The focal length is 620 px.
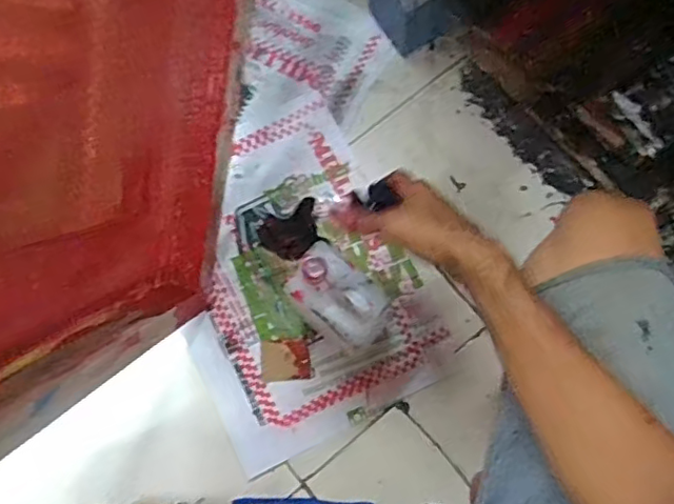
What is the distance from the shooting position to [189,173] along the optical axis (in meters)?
0.682

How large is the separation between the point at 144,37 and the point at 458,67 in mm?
447

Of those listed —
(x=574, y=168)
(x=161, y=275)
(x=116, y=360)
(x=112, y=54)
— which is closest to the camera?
(x=112, y=54)

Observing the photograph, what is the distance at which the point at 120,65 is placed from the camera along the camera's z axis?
0.541 m

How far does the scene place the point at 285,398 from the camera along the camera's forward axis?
753mm

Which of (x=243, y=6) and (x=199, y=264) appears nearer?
(x=243, y=6)

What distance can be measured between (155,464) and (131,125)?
40.5 centimetres

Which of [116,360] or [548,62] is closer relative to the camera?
[116,360]

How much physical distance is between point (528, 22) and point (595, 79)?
0.110 meters

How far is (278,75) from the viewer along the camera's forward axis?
0.858 m

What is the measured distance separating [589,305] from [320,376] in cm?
36.0

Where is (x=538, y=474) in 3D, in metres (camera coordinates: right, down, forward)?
(0.159, 0.175, 0.477)

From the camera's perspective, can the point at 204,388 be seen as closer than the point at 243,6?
No

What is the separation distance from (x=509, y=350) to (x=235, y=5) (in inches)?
17.25

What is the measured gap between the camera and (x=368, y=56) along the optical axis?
0.857 meters

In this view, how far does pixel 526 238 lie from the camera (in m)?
0.808

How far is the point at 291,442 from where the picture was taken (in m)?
0.739

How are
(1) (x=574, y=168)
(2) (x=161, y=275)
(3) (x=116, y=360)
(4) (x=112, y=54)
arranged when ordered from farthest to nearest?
(1) (x=574, y=168)
(2) (x=161, y=275)
(3) (x=116, y=360)
(4) (x=112, y=54)

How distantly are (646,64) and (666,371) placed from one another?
1.178 ft

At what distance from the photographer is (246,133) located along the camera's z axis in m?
0.840

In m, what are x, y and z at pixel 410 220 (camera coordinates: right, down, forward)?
(0.060, -0.026, 0.508)

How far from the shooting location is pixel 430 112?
83.6 centimetres

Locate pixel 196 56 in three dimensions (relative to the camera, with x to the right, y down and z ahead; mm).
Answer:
(-139, -193, 630)
